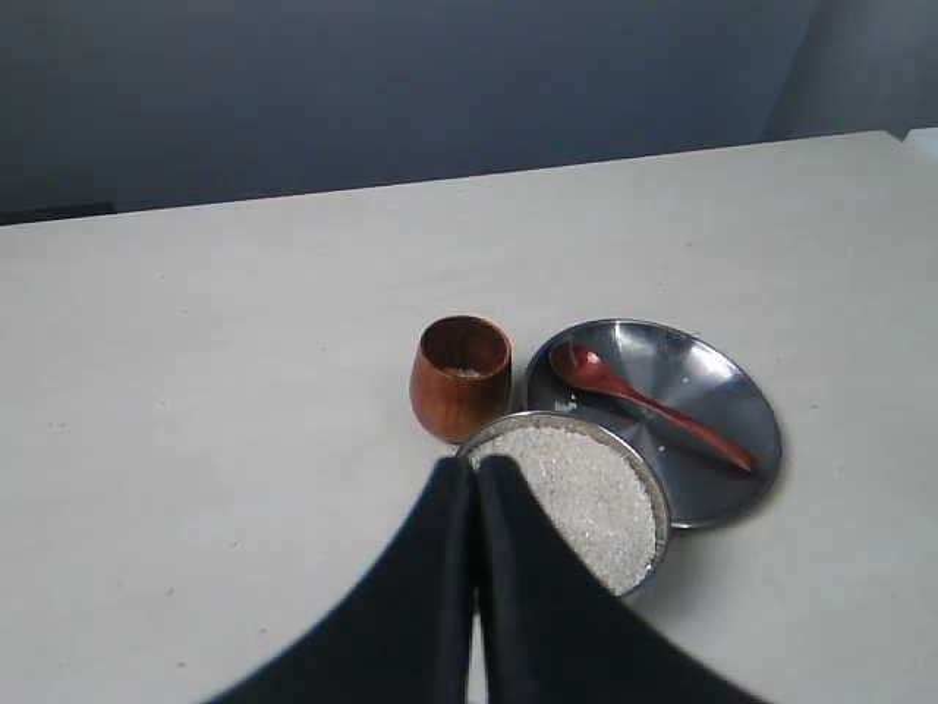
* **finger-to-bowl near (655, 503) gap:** 36.4 cm.
